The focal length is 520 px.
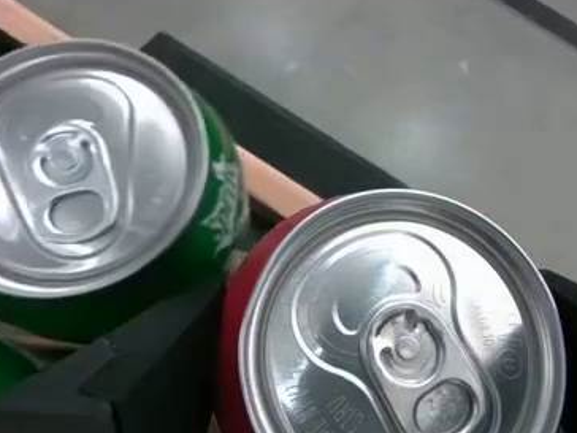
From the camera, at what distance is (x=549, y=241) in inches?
44.83

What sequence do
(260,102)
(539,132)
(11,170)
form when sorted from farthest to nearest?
(539,132)
(260,102)
(11,170)

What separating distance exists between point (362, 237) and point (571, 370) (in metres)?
0.042

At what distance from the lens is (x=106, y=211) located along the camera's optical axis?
9.8cm

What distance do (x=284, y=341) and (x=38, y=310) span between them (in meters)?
0.046

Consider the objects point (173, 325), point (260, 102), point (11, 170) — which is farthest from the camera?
point (260, 102)

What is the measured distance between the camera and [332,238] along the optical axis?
0.089m

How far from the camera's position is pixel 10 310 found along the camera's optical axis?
0.099 m

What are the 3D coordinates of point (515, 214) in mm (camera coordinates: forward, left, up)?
(1158, -533, 4)

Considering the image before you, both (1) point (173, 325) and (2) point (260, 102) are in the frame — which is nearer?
(1) point (173, 325)

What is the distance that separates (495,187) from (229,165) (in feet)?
3.875

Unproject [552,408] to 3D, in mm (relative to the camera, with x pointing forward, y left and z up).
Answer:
(79, -42, -31)

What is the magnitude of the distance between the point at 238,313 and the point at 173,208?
0.086ft

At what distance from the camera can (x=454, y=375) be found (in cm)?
8.1

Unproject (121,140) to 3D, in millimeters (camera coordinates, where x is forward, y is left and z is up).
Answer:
(104, 32, 15)

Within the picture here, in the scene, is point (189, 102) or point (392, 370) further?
point (189, 102)

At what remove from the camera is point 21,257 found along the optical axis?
96mm

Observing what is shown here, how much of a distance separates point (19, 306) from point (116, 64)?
51mm

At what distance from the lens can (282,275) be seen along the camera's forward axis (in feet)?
0.284

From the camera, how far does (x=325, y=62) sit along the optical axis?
127.7 centimetres

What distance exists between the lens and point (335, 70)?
1272 millimetres

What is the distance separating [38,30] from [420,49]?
3.776 feet
